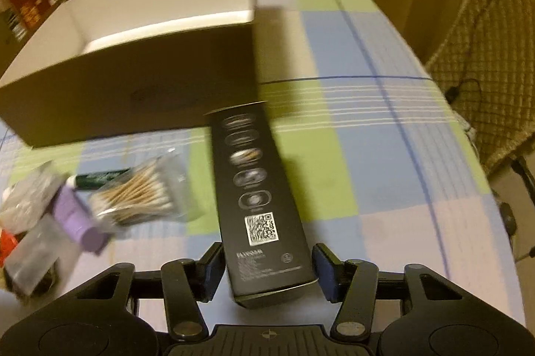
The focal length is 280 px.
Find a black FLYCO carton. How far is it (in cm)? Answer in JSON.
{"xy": [266, 249], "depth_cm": 11.4}
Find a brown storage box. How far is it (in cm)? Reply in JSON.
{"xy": [153, 49], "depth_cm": 18.6}
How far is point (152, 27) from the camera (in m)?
0.386
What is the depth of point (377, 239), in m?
0.216
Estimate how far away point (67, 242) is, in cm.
20.3
